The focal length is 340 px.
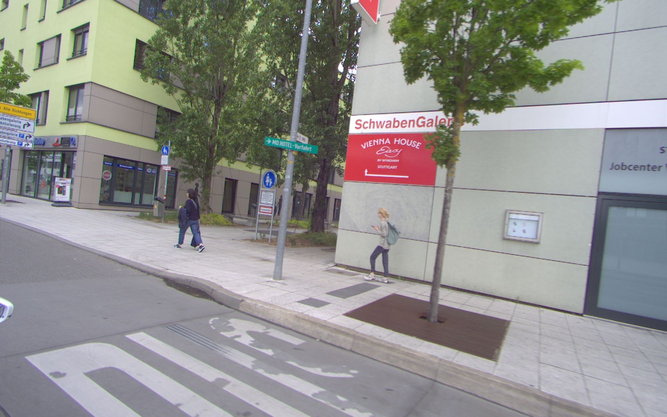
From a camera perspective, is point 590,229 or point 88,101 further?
point 88,101

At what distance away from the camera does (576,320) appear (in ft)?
20.1

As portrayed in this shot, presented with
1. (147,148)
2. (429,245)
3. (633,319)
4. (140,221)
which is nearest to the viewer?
(633,319)

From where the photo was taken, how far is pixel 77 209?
1697 centimetres

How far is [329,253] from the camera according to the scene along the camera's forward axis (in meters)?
12.2

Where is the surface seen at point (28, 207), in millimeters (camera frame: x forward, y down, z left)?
(16486, -468, 14728)

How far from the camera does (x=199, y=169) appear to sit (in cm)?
1850

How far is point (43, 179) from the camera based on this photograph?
20.0 metres

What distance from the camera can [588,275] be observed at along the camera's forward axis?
20.8ft

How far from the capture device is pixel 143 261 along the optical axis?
7.53 meters

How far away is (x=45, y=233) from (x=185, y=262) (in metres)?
5.03

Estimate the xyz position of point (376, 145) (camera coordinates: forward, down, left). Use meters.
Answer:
(8.69, -1.78, -1.05)

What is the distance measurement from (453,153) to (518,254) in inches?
128

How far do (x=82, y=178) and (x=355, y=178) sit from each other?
15.3 meters

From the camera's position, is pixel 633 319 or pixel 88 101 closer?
pixel 633 319

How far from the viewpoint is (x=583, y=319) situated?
6231 millimetres

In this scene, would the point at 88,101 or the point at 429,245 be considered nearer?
the point at 429,245

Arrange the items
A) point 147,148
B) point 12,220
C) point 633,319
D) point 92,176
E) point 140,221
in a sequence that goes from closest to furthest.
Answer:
point 633,319 → point 12,220 → point 140,221 → point 92,176 → point 147,148

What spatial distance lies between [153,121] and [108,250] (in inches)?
544

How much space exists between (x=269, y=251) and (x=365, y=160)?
4.13 meters

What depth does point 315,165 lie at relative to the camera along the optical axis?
49.1 ft

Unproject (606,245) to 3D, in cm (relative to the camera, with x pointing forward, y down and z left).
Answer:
(622, 48, -492)

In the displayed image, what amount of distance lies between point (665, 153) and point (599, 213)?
1.35 meters
